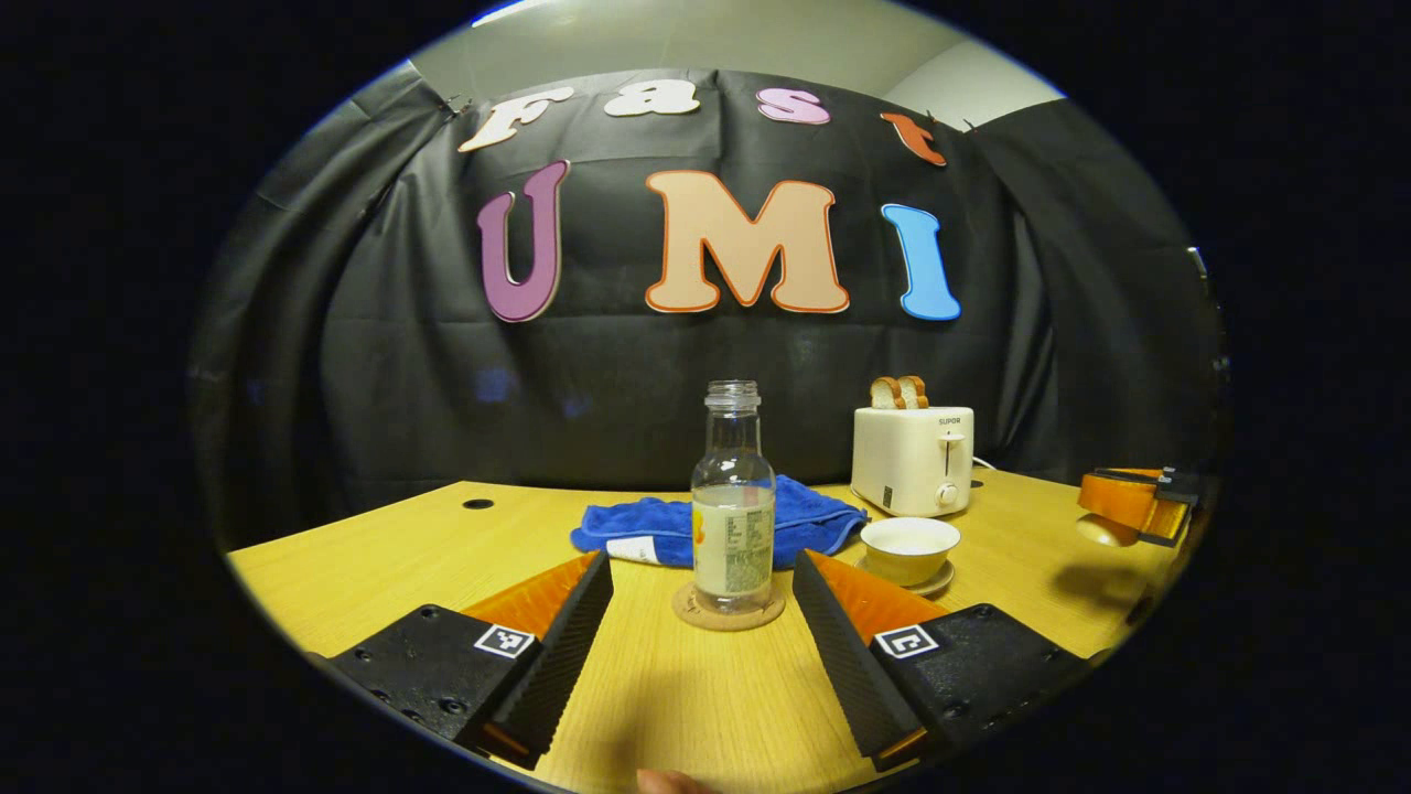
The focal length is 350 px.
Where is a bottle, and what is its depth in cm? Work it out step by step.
Pixel: (732, 478)
Endpoints: (692, 496), (774, 496)
Size in pixels = 774 - 692 = 82 px
Physical size ≈ 5.4 cm
Depth = focal length · physical size / size in pixels = 350 · 5.4 / 82 = 23.0 cm
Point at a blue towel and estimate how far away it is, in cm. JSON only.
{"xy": [639, 530], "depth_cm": 35.2}
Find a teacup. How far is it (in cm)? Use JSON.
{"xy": [908, 544], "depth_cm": 24.1}
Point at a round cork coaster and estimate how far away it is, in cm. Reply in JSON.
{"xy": [692, 613], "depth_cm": 22.9}
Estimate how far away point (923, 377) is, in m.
0.571
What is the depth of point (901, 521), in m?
0.264
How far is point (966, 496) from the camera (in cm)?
36.0
